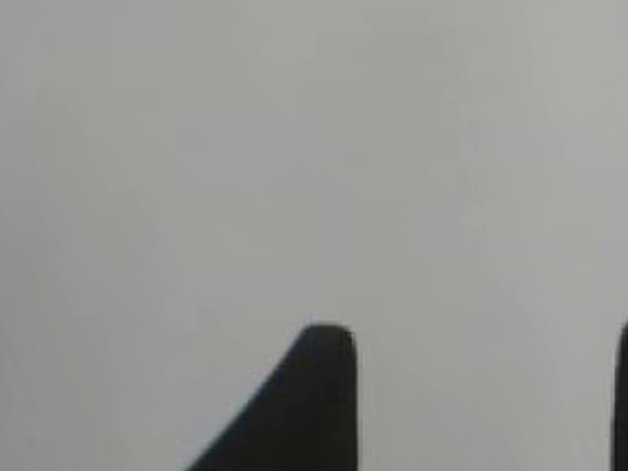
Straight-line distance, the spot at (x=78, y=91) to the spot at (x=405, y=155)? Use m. 0.158
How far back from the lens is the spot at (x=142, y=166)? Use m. 0.469
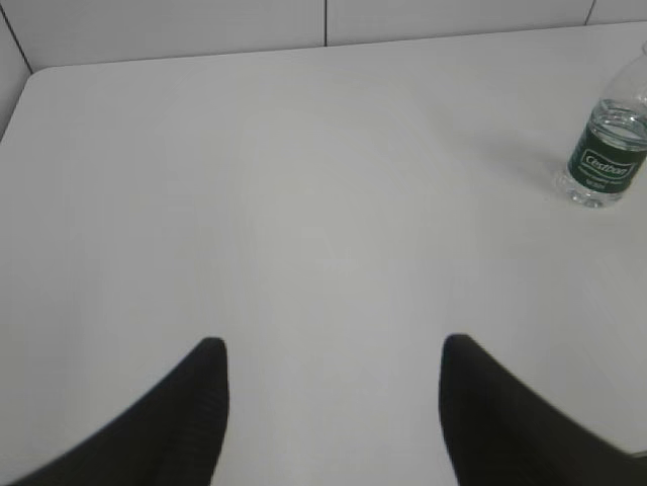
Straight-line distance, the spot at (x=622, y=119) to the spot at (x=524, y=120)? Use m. 0.163
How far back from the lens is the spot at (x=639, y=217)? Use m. 0.465
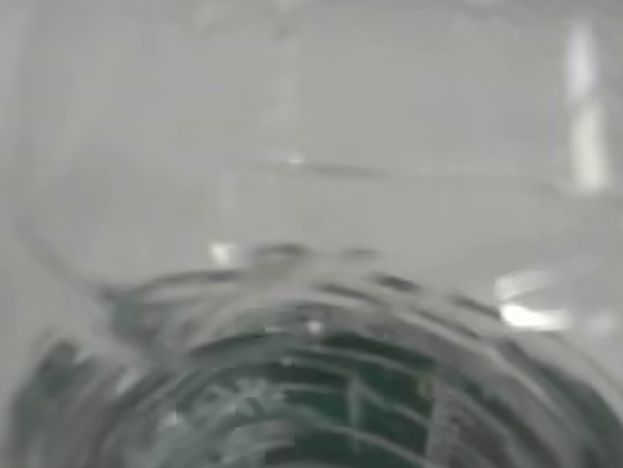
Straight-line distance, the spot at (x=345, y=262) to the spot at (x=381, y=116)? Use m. 0.120
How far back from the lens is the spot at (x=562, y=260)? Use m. 0.298
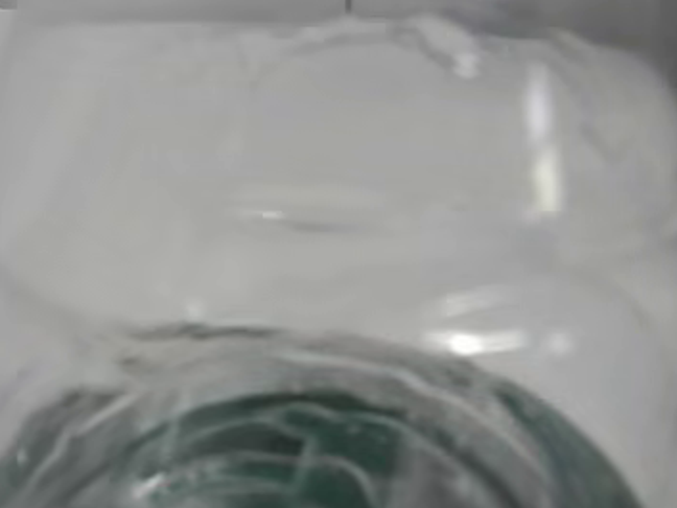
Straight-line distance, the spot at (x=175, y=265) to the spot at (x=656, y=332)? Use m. 0.159
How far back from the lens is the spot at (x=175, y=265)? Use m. 0.316
